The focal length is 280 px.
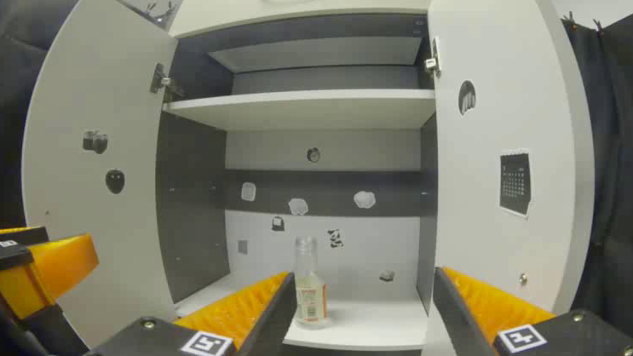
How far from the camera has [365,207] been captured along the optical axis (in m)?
0.703

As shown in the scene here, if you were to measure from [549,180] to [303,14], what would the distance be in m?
0.439

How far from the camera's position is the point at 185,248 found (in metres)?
0.549

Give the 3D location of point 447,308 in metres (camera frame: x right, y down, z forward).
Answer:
(0.061, 0.075, 0.109)

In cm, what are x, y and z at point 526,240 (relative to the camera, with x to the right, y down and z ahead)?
(12.4, 4.7, 12.6)

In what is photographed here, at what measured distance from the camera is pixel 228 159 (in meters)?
0.751

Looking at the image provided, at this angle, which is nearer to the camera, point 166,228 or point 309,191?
point 166,228

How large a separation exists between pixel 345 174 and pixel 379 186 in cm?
9.6

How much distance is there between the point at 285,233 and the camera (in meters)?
0.736

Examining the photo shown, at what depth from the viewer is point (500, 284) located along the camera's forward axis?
0.153 m

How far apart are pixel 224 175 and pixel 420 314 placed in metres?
0.627

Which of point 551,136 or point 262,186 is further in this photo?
point 262,186

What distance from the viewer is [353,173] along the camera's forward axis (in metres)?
0.707

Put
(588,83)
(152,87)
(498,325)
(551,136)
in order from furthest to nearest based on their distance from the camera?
(588,83)
(152,87)
(551,136)
(498,325)

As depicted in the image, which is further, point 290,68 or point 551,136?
point 290,68

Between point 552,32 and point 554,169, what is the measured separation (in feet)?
0.276

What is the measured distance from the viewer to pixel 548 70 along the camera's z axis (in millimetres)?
94

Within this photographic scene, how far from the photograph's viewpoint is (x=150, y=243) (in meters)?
0.422

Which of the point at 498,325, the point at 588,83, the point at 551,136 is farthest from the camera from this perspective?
the point at 588,83

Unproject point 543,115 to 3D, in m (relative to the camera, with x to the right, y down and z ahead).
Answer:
(0.121, -0.037, 0.106)

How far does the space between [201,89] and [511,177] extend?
2.022ft

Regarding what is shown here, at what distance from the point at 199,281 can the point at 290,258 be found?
264 millimetres

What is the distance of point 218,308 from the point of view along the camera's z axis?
0.106 meters
